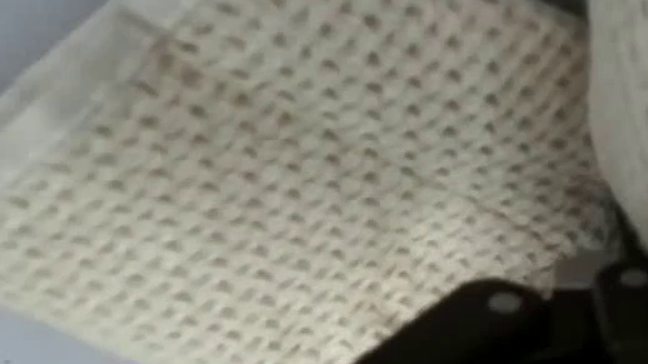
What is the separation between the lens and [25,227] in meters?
0.155

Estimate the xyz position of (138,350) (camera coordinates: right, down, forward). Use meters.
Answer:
(-0.031, 0.029, 0.171)

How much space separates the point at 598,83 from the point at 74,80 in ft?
0.255

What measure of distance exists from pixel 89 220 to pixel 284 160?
0.104ft

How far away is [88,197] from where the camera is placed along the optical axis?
5.98 inches

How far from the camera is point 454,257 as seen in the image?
0.525 feet

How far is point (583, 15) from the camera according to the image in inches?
5.87

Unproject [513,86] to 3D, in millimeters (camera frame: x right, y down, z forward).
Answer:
(30, -15, 141)

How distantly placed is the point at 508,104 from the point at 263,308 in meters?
0.056

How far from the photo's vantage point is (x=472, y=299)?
4.72 inches

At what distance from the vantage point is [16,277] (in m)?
0.161

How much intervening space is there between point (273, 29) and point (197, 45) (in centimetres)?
1.2

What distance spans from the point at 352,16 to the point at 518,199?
0.043 metres

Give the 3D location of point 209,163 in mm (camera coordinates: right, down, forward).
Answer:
(-17, -3, 150)

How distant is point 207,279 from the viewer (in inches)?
6.35

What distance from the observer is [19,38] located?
15.5 centimetres

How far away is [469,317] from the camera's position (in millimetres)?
116

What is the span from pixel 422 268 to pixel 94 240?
0.053m
